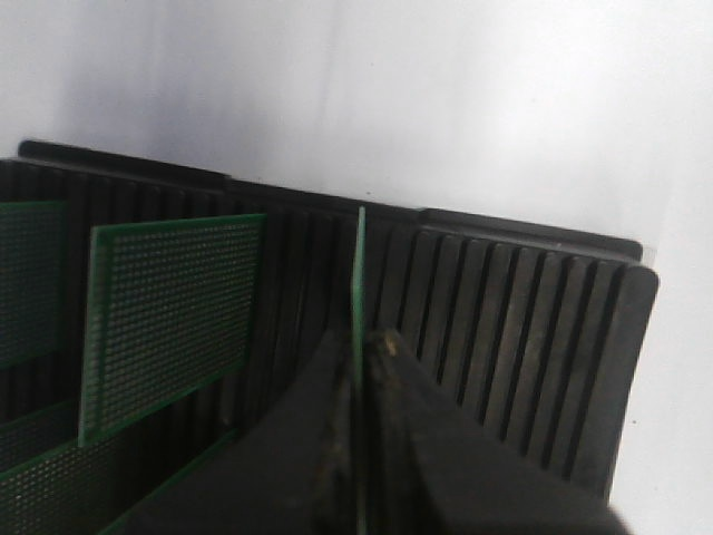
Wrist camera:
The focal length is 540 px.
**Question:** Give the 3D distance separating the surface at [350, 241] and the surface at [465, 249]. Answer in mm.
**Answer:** Approximately 43 mm.

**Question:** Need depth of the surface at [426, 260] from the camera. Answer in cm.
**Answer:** Maybe 20.4 cm.

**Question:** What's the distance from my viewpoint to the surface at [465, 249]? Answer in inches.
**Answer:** The depth is 8.0 in.

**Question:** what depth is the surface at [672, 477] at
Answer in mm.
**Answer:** That's 237 mm.

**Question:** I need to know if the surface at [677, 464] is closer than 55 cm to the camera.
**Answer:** yes

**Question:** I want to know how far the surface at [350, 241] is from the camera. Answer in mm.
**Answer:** 205 mm or so.

